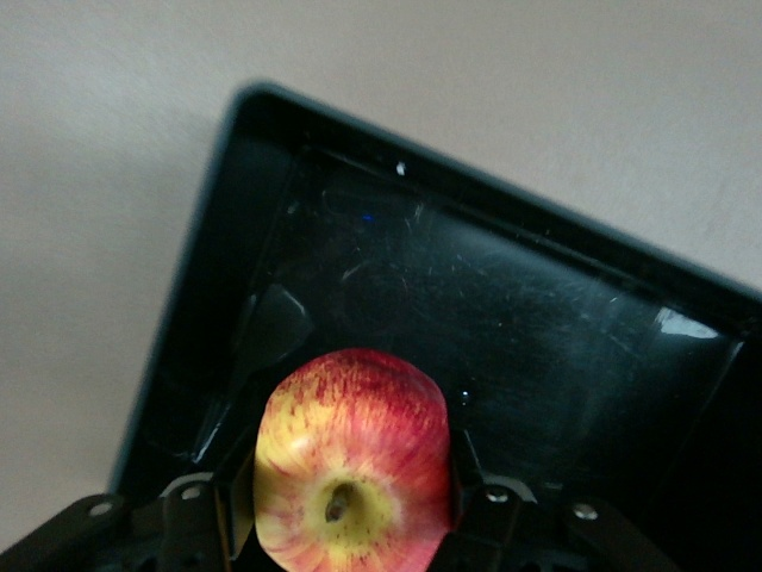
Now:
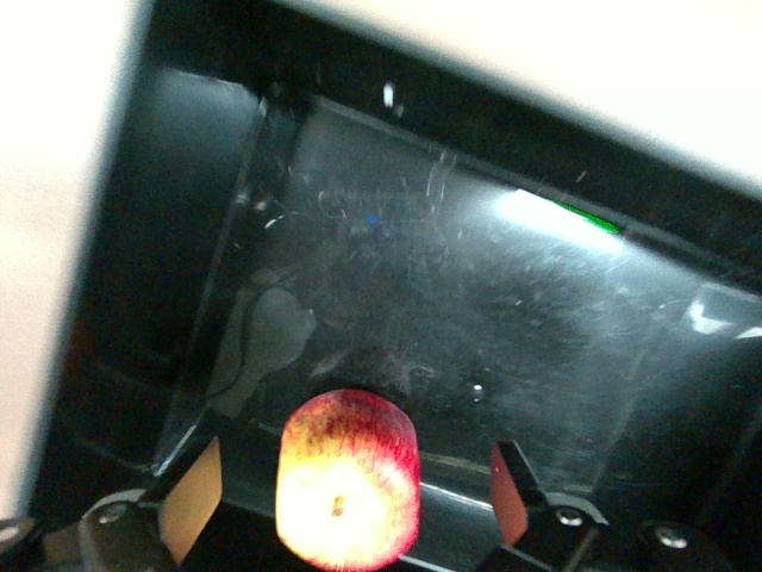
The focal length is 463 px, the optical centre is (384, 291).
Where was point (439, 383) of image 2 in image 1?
hidden
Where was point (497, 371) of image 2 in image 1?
[481, 380]
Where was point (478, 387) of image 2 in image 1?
[465, 393]
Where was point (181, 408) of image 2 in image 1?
[217, 406]
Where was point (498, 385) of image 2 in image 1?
[482, 392]
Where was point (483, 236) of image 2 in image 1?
[472, 269]
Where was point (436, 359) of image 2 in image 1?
[431, 369]
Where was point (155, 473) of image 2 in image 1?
[194, 460]
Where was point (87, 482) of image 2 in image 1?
[151, 464]
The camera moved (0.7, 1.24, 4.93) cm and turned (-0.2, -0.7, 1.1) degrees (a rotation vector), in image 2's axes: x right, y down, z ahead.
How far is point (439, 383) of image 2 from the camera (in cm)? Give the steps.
In image 1: hidden, so can't triangulate
Depth by eye ≈ 24.3 cm
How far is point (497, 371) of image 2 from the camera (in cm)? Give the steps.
In image 1: (481, 380)
Lens distortion: small
With the camera's turn undone = (481, 380) rotated by (0.2, 0.7, -1.1) degrees = (489, 377)
Disparity in x = 489 - 497 = -8 px, too small to triangulate
Depth by eye ≈ 24.1 cm
